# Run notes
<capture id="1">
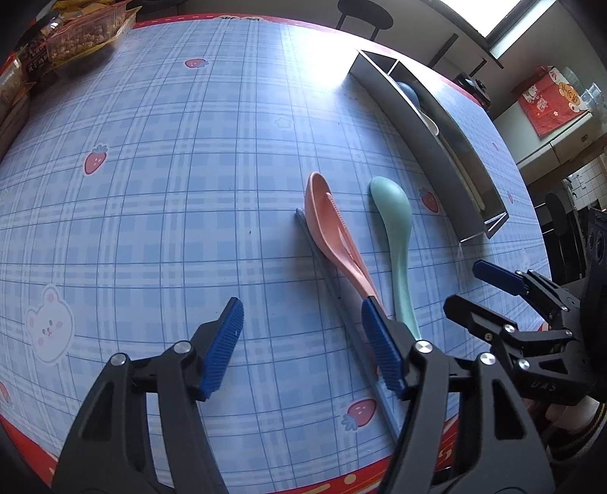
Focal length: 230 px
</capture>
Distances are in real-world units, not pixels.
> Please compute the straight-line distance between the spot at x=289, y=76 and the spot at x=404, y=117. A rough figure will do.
0.14m
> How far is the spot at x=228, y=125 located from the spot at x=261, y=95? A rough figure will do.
0.06m
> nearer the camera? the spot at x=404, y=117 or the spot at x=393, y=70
the spot at x=404, y=117
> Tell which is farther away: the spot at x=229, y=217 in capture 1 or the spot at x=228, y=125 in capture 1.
the spot at x=228, y=125 in capture 1
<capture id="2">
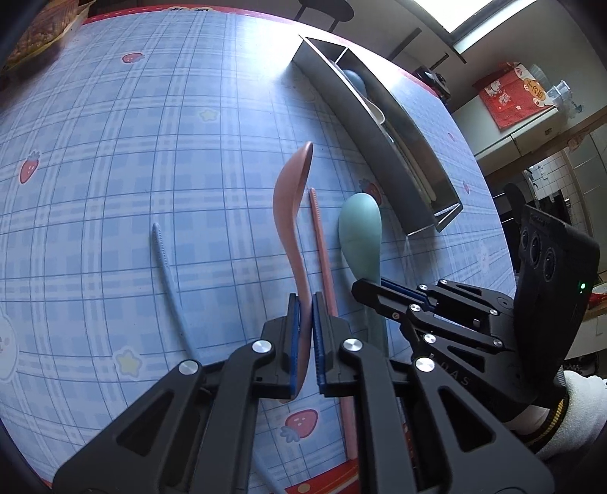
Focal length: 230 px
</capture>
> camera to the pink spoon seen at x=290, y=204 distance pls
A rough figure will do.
0.11m
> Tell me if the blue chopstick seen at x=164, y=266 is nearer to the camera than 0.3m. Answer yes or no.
yes
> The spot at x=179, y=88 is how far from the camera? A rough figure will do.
0.16m
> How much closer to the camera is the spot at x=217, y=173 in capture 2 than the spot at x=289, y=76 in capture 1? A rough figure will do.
0.07m
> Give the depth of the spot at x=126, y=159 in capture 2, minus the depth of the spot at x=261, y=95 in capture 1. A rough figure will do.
-0.07m
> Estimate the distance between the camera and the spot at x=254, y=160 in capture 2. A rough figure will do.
0.17m
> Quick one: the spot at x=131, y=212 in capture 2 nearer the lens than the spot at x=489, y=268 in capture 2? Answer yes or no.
yes
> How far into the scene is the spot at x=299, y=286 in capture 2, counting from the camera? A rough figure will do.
0.12m
